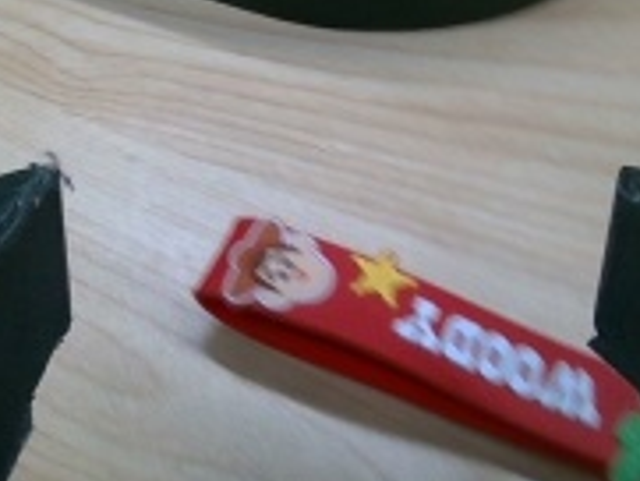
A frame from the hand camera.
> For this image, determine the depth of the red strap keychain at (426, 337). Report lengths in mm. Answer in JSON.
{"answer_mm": 124}
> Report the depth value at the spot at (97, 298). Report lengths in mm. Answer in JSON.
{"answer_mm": 142}
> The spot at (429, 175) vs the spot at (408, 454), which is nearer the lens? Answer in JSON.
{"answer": "spot at (408, 454)"}
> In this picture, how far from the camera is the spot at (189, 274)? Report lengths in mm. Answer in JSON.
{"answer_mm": 145}
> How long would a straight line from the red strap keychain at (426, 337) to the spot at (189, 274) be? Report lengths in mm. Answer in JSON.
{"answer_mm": 47}
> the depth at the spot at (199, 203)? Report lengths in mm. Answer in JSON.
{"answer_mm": 154}
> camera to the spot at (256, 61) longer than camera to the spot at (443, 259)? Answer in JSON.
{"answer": true}
